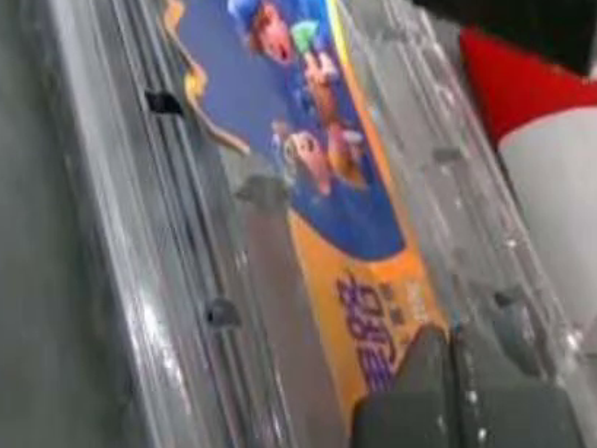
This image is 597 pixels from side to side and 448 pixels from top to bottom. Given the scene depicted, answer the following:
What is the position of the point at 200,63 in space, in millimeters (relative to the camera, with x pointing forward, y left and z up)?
(153, 19, 25)

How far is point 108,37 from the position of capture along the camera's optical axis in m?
0.148

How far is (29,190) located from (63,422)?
0.125 ft

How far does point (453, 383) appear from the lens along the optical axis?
11.8 centimetres

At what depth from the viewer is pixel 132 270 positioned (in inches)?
5.14

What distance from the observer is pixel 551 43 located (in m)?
0.094

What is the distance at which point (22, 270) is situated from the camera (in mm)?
135

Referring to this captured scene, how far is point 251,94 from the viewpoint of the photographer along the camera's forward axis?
156 millimetres

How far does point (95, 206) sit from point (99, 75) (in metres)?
0.021

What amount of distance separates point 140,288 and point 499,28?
0.070m

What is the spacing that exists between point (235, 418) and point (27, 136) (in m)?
0.063

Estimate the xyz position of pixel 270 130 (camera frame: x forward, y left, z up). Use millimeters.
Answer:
(155, 5, 15)

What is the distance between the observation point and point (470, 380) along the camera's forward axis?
115mm

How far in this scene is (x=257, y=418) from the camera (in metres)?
0.129
